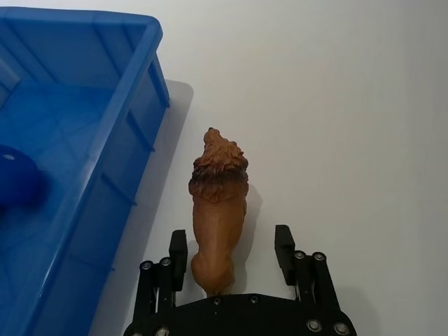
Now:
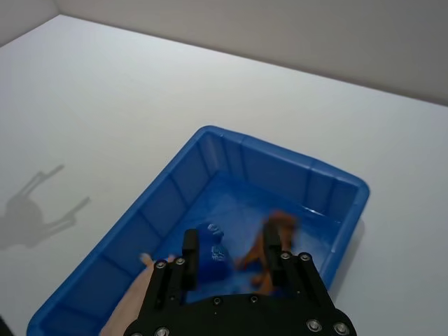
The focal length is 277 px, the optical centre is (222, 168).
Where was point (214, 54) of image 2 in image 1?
out of view
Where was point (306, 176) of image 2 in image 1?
[97, 36]
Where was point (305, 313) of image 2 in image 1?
on the gripper
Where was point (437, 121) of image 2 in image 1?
out of view
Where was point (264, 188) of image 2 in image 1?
[77, 83]
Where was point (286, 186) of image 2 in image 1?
[93, 66]
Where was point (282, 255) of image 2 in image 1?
on the gripper
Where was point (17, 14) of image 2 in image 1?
out of view
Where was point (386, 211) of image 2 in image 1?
[212, 70]
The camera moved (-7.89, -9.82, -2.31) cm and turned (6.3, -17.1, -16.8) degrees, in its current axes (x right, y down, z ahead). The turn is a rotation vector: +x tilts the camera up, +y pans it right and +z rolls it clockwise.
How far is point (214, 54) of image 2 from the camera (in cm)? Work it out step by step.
Match in image 1: out of view, so can't triangulate
Estimated depth: about 51.2 cm
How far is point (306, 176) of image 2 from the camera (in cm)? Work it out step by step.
Match in image 1: (97, 36)
Lens distortion: small
Without the rotation = (97, 36) rotated by (-6.3, 17.1, 16.8) degrees = (223, 63)
Parallax in y = 63 - 176 = -113 px
Pixels from centre = 63 - 168 = -105 px
Depth = (focal length * move down - pixels from centre * move ahead) / parallax = (277 * (-9.82) - (-105) * (-2.31)) / (-113) = (-2720.14 - 242.55) / (-113) = -2962.69 / (-113) = 26.2 cm
